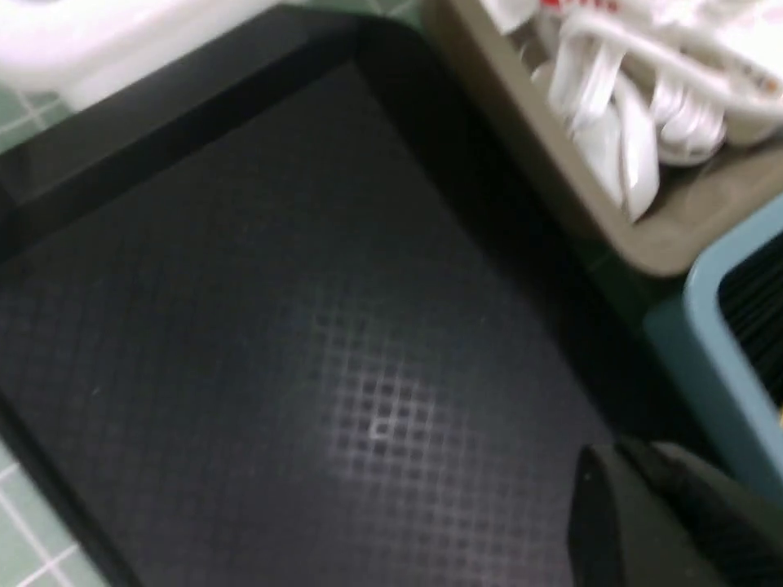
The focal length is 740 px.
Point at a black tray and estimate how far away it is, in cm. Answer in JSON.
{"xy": [279, 337], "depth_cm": 39.2}
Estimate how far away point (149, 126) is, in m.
0.361
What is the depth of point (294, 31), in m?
0.389
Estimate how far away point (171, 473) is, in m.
0.368
